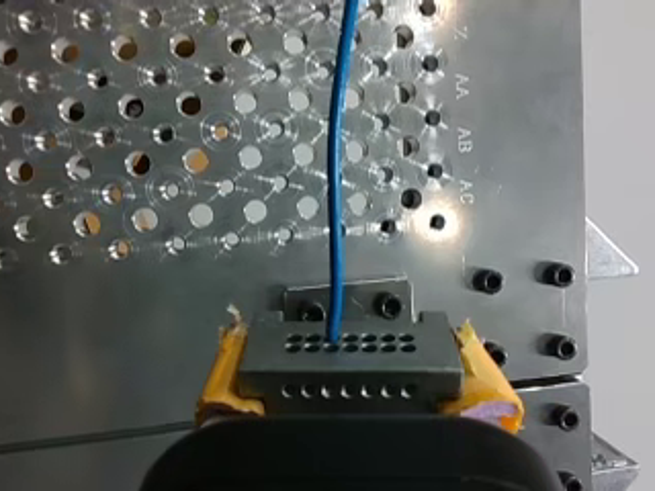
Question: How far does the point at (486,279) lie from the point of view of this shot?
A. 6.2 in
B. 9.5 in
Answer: B

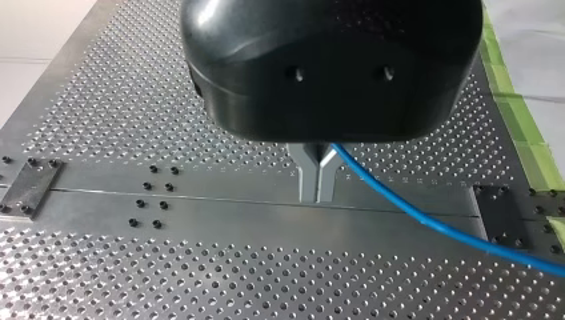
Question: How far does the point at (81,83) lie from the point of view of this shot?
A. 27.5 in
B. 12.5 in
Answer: A

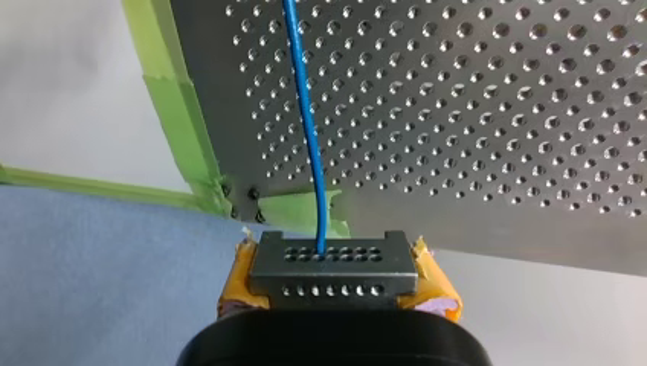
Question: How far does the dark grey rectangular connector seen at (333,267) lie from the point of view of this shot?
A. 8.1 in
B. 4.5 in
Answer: B

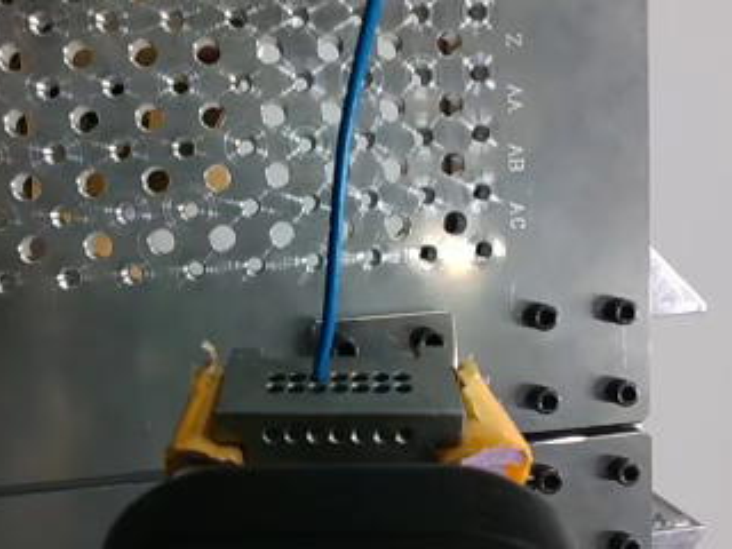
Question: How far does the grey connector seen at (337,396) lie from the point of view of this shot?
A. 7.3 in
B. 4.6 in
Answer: B

